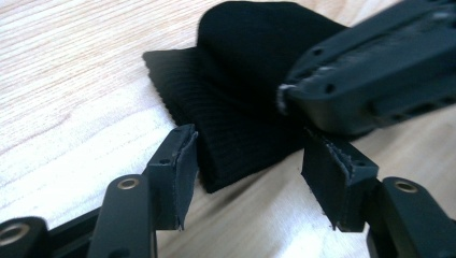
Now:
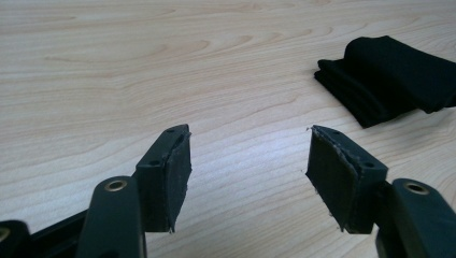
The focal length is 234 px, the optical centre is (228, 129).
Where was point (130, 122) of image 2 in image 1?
out of view
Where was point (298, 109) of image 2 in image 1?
[74, 134]
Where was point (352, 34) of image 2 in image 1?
out of view
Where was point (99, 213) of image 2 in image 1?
on the gripper
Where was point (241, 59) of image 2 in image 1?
out of view
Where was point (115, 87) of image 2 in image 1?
out of view
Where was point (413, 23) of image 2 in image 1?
out of view
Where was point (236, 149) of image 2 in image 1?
out of view
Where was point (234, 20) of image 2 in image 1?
out of view
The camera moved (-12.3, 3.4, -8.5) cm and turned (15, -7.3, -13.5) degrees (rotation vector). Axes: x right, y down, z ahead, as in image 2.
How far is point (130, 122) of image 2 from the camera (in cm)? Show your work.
Match in image 1: out of view, so can't triangulate
Estimated depth ≈ 16.9 cm
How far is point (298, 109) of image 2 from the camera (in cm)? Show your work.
Match in image 1: (74, 134)
Lens distortion: small
Without the rotation = (74, 134) rotated by (-15, 7.3, 13.5) degrees = (107, 162)
Disparity in x = 107 − 298 = -191 px
Pixels from centre = 107 − 228 = -121 px
Depth = (focal length × move right − pixels from centre × move ahead) / disparity = (234 × (-12.3) − (-121) × (-8.5)) / (-191) = (-2878.2 − 1028.5) / (-191) = -3906.7 / (-191) = 20.5 cm
